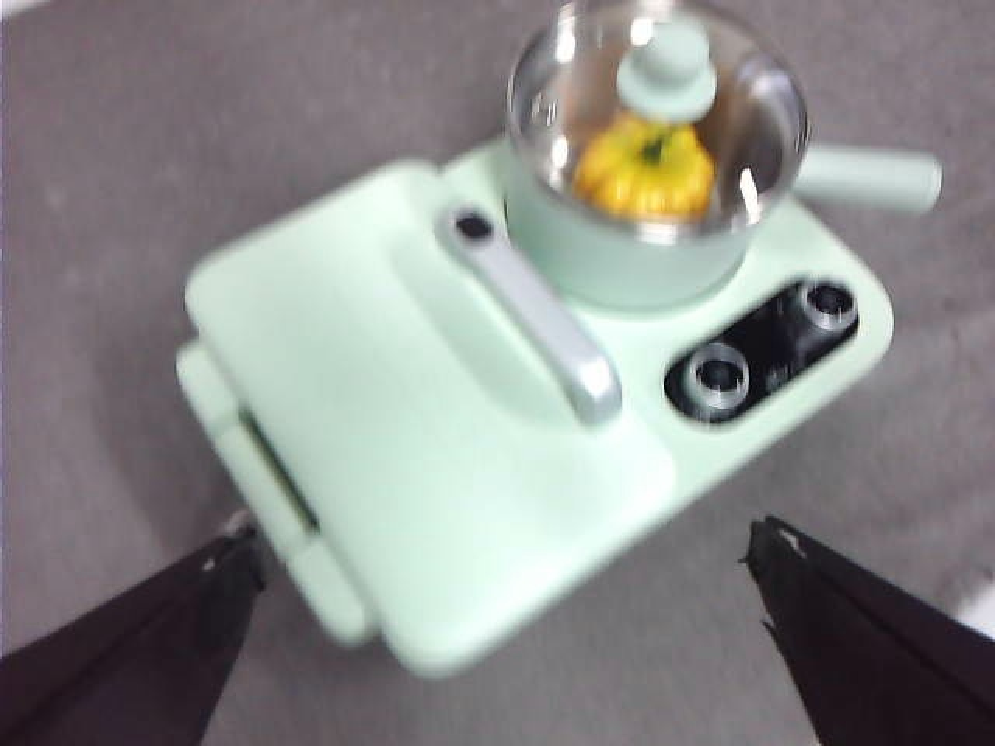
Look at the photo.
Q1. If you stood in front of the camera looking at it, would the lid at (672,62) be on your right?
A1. no

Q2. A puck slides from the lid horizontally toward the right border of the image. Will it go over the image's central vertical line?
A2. no

